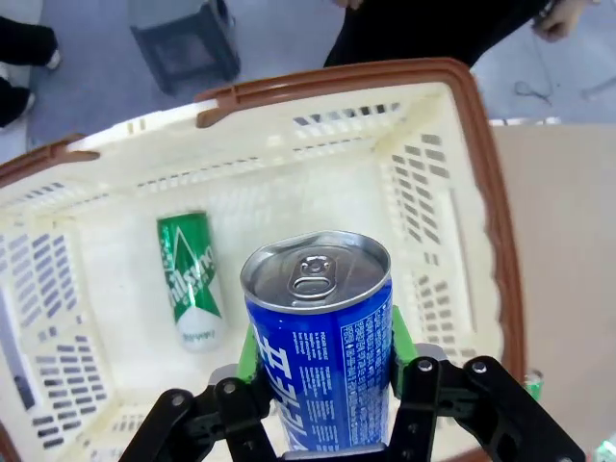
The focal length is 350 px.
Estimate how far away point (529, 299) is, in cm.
38.9
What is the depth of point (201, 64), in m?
1.130
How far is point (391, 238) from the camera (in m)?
0.370
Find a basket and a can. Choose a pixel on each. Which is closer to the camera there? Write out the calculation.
Basket: at (377, 149), depth ≈ 35.4 cm
Can: at (318, 289), depth ≈ 11.0 cm
Compare the depths: 11.0 < 35.4
Closer: can
